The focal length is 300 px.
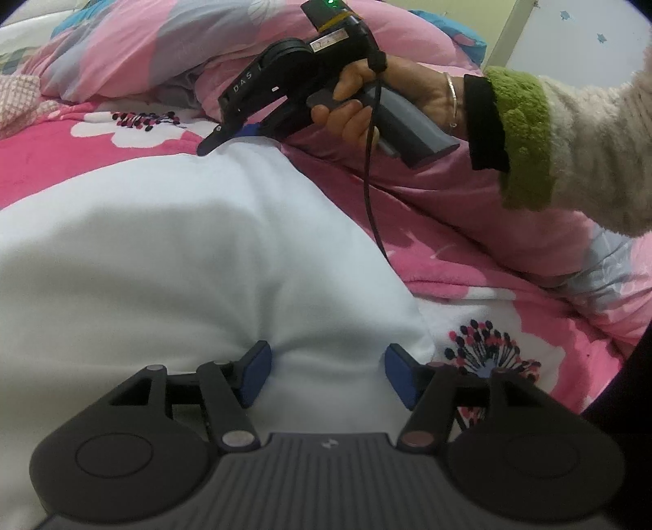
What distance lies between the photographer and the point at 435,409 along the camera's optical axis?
2.95 inches

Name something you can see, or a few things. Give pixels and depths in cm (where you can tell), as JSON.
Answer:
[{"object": "pink floral bedspread", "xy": [481, 285], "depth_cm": 29.1}, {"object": "pink bedsheet", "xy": [53, 159]}]

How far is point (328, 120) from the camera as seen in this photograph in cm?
23.2

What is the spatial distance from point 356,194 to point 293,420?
25.8cm

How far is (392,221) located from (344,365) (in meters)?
0.21

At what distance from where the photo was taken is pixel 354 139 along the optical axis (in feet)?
0.77

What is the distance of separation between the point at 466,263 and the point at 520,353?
11.4cm

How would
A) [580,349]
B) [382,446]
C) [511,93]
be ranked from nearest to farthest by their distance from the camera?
[382,446] → [511,93] → [580,349]

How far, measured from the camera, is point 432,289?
0.840ft

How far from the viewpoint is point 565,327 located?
0.33 metres

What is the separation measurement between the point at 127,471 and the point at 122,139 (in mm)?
368

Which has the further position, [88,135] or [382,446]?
[88,135]

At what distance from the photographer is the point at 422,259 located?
275 mm

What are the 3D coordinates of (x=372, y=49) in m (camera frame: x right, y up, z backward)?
(0.033, 0.185, -0.189)

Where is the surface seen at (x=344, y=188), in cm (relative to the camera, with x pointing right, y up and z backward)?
(1.7, 10.5, -32.5)

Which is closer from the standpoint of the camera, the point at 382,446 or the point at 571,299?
the point at 382,446

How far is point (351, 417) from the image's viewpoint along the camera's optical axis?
0.14 metres

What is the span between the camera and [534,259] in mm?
321
